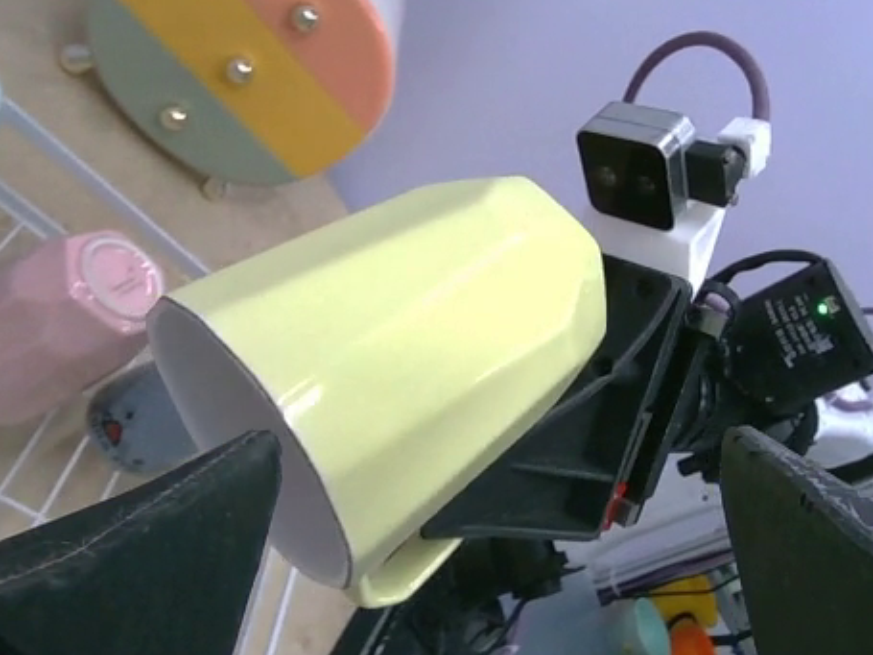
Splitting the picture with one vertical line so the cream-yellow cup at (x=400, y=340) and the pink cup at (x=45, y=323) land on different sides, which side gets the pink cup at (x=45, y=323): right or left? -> Left
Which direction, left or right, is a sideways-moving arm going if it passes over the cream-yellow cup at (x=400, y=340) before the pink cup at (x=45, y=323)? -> Left
